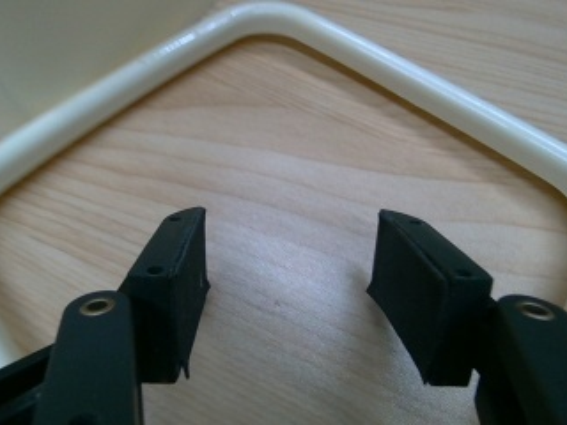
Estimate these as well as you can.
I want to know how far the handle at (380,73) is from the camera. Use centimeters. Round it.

15 cm

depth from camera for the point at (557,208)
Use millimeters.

132 mm

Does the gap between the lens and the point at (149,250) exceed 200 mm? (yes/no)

No

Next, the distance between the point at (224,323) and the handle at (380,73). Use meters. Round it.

0.11 m

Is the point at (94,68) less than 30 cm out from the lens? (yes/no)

Yes

